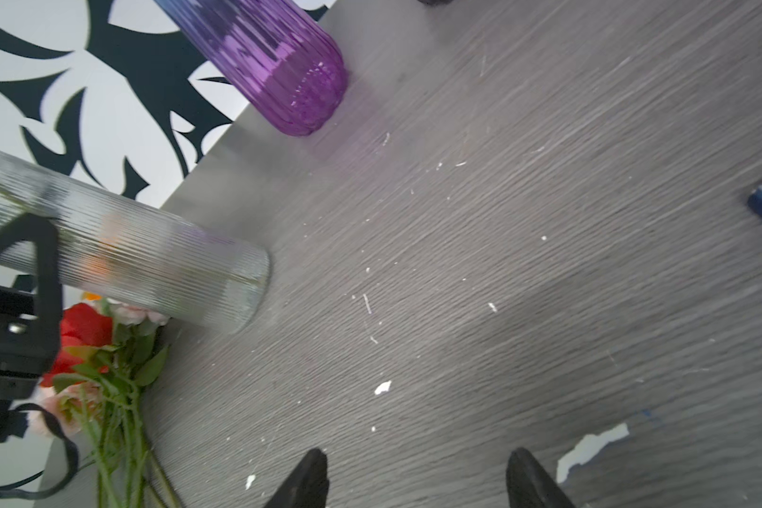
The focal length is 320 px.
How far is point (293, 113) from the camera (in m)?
0.306
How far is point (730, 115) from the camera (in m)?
0.129
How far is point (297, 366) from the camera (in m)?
0.230
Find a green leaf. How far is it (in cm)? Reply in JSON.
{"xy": [150, 370], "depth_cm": 36.0}
